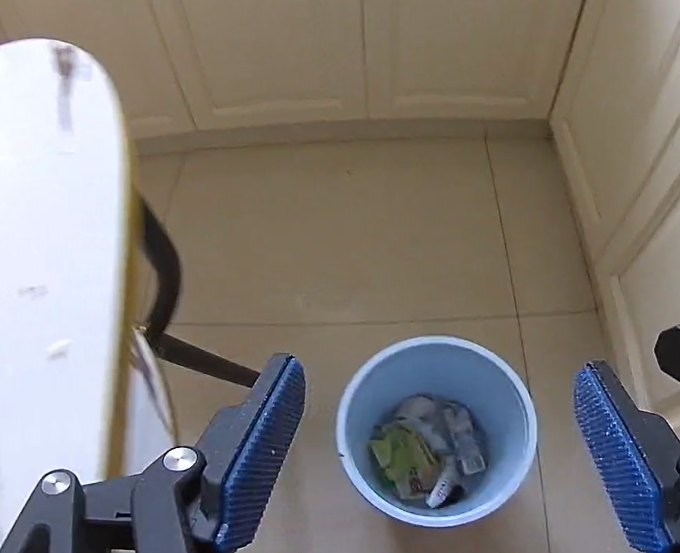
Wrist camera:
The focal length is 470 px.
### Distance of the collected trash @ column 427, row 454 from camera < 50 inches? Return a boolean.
True

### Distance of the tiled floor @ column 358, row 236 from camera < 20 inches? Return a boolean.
False

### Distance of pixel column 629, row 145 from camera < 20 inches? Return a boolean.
False

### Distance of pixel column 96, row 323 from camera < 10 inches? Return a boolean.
True

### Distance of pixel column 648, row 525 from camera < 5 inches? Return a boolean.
True

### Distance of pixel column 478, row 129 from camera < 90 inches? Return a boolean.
True

